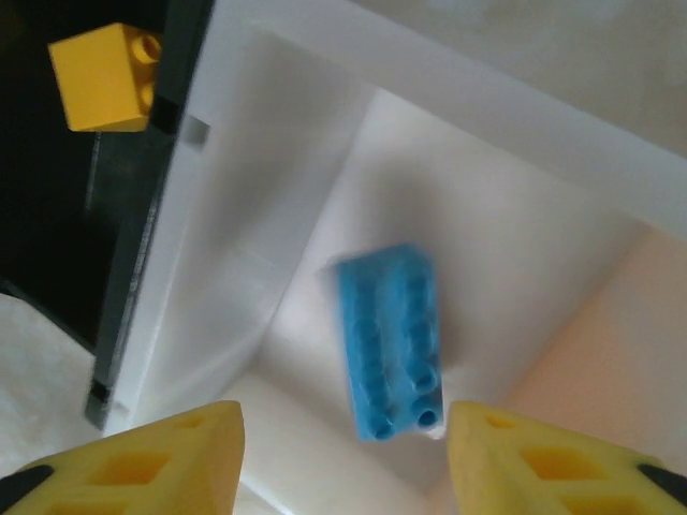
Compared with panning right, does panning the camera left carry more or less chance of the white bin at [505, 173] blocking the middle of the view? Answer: Less.
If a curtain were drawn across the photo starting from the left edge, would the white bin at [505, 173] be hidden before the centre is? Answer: No.
